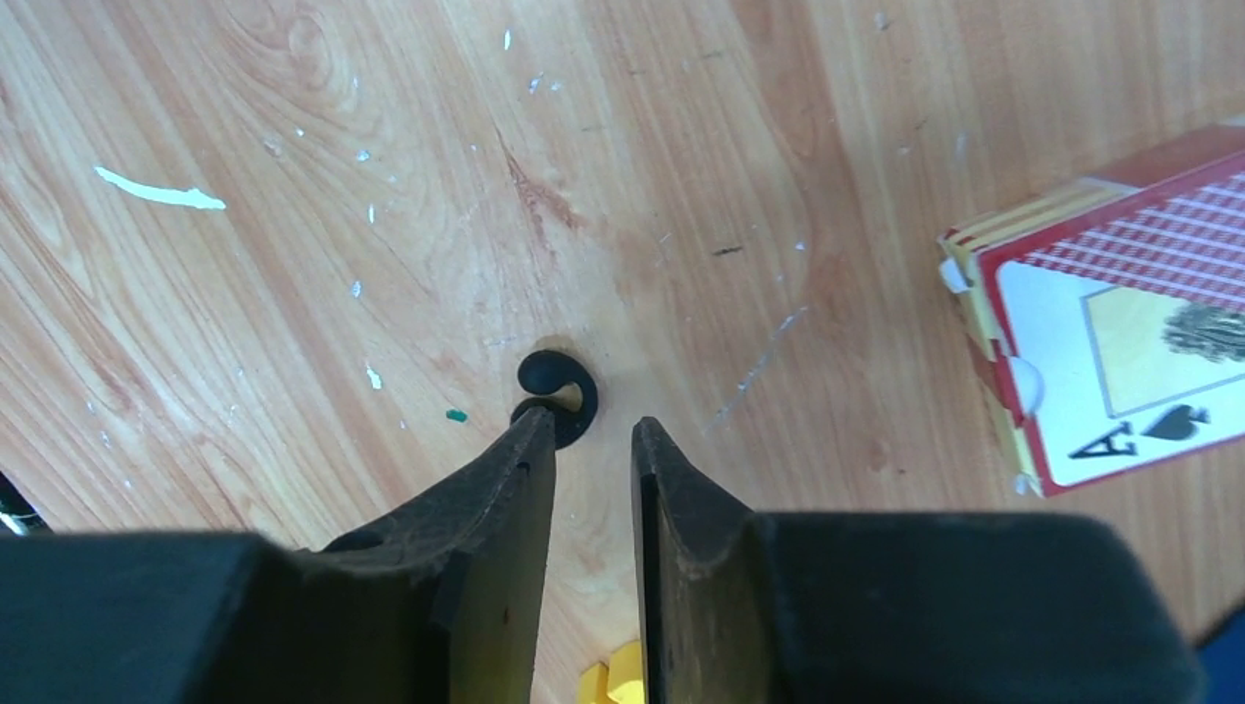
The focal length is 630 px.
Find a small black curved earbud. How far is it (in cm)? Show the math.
Location: (551, 370)
Edge pixels: (517, 375), (592, 418)
Apparent size = sqrt((592 - 517)**2 + (418 - 375)**2) = 86 px
Real size ~ 2.4 cm
Depth = focal length * real size / apparent size = 630 * 2.4 / 86 = 17.6 cm
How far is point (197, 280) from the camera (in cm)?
17.1
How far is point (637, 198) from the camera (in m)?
0.151
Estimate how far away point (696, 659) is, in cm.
5.7
